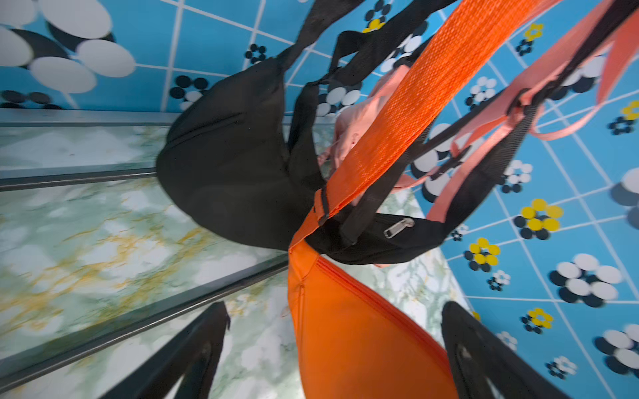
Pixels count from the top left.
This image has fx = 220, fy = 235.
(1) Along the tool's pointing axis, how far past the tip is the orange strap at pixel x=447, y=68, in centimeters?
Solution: 7.8 centimeters
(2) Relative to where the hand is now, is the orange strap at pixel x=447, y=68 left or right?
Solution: Right
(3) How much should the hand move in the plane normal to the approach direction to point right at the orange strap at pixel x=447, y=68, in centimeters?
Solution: Right 6.5 centimeters; up 8.7 centimeters
